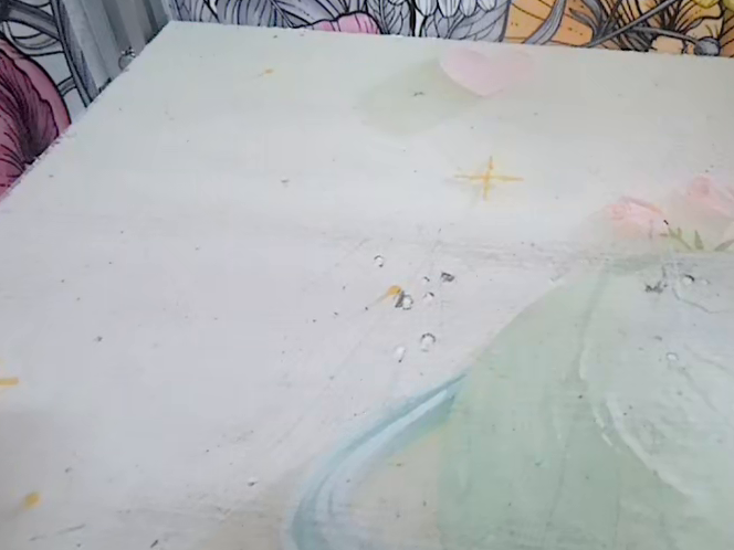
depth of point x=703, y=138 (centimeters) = 32.6
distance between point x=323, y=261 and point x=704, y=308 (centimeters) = 14.5
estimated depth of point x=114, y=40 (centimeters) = 47.7
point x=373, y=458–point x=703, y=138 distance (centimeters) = 21.4
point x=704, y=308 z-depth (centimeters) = 25.1
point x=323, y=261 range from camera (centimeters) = 29.8
